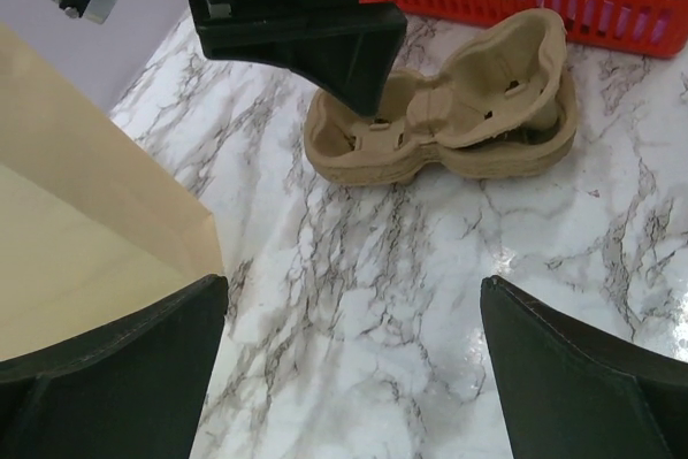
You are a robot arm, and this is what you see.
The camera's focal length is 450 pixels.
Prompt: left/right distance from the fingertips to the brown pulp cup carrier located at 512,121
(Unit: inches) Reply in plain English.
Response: I need to move sideways to line up with the brown pulp cup carrier located at 512,121, and the move is 4.1 in right.

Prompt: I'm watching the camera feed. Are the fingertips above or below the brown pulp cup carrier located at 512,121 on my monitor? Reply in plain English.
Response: The fingertips appear below the brown pulp cup carrier located at 512,121 in the image.

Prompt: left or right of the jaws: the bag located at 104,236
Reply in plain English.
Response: In this image, the bag located at 104,236 sits on the gripper's left.

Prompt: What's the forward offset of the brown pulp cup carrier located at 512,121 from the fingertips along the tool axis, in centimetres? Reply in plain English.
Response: The along-axis distance from the fingertips to the brown pulp cup carrier located at 512,121 works out to 17.9 cm.

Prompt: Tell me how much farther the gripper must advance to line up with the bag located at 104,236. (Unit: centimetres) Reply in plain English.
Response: Measured along the approach axis, the fingertips are short of the bag located at 104,236 by 9.8 cm.

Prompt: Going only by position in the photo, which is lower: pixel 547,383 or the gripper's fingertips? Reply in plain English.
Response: In the photo, pixel 547,383 appears lower than the gripper's fingertips.

